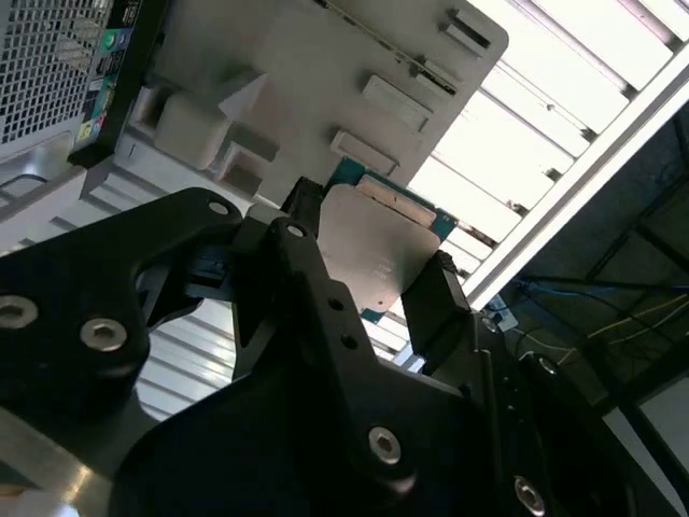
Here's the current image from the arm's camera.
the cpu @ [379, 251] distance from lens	5.9 inches.
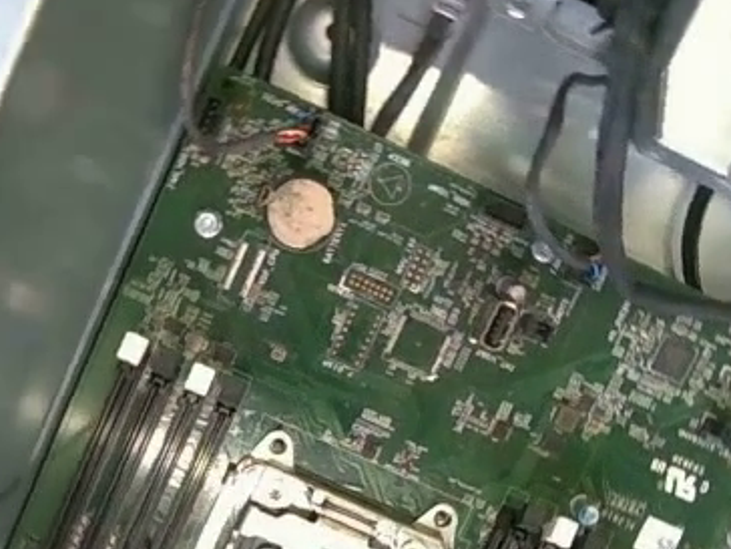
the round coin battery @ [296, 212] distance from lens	9.2 inches.
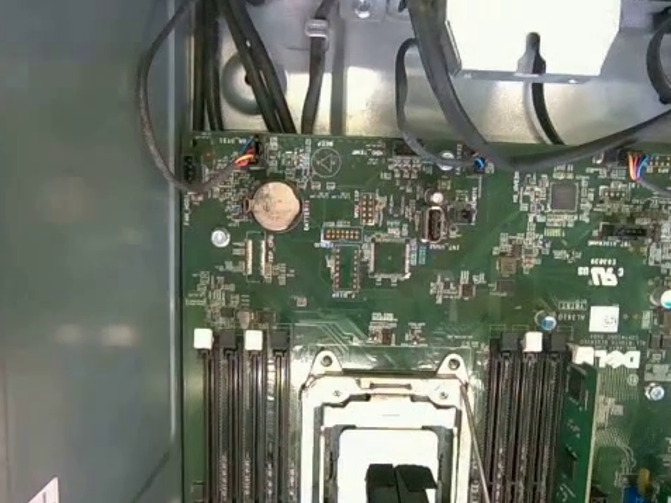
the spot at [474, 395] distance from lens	9.7 inches.
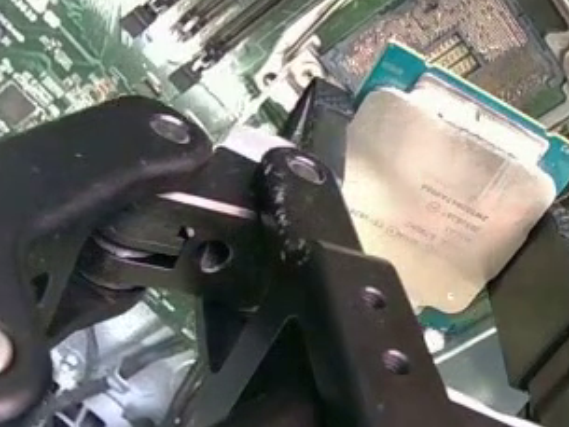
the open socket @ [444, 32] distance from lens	8.8 inches.
